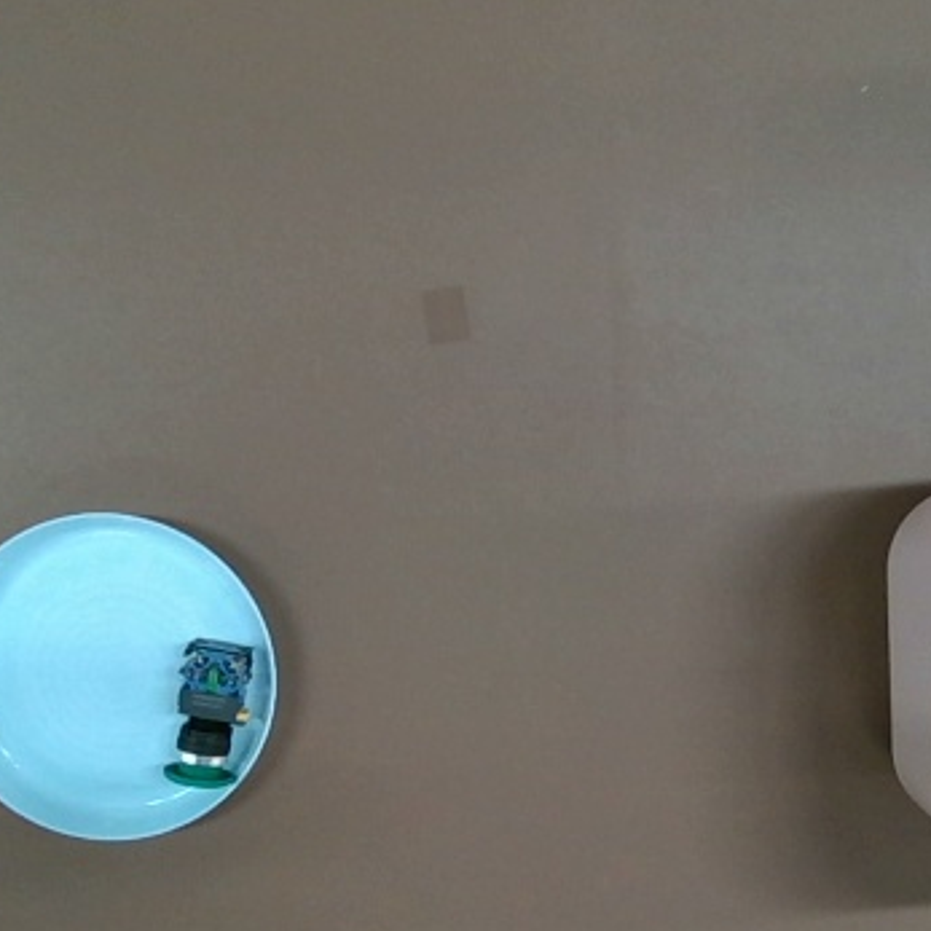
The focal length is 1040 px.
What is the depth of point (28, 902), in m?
0.604
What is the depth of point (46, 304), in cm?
56.6
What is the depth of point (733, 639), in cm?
60.7
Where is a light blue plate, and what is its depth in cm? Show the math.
Position in the image: (73, 623)
Opposite edges: (107, 513), (107, 838)
Size in the image = 838 - 513 = 325 px
Physical size ≈ 18.3 cm
Distance = focal length * physical size / size in the image = 1040 * 18.3 / 325 = 58.6 cm
